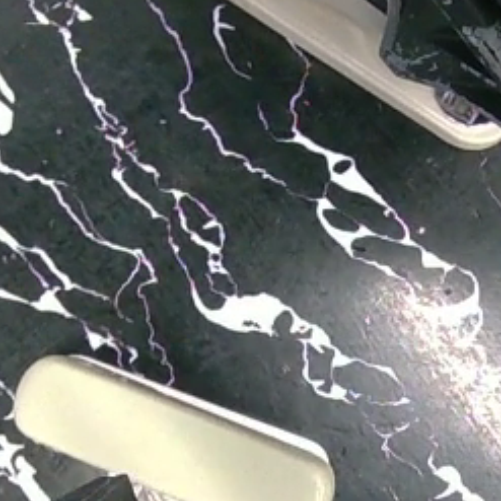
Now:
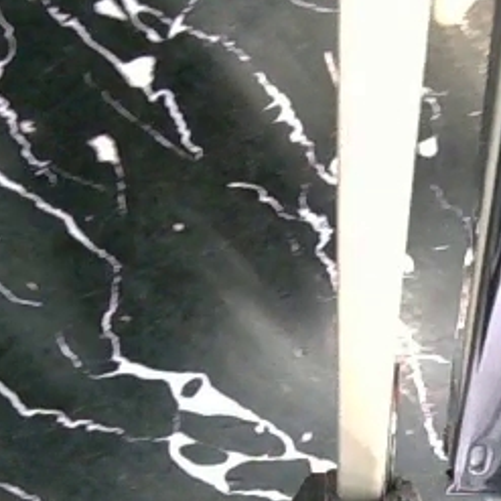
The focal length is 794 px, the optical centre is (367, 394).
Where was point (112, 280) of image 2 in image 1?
[303, 74]
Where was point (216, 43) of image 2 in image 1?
out of view
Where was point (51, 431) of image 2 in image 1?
[237, 170]
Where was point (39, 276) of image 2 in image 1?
[255, 59]
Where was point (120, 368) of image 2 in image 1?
[295, 137]
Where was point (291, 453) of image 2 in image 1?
[406, 240]
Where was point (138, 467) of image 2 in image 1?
[291, 216]
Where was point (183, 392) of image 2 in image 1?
[335, 168]
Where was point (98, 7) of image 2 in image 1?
out of view
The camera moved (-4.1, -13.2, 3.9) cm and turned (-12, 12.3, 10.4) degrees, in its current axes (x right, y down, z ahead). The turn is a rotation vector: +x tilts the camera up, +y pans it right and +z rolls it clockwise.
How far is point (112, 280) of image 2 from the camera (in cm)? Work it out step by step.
Match in image 1: (303, 74)
Lens distortion: small
Without the rotation = (303, 74) rotated by (12, -12.3, -10.4) degrees = (22, -127)
Shift in y = -127 - 280 = -407 px
Pixels from centre = -127 - 394 = -521 px
Depth = (focal length * move down - pixels from centre * move ahead) / shift = (794 * (-13.2) - (-521) * 3.9) / (-407) = (-10480.8 - (-2031.9)) / (-407) = -8448.9 / (-407) = 20.8 cm
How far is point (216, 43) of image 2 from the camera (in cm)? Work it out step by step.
Match in image 1: out of view, so can't triangulate
Estimated depth ≈ 20.3 cm
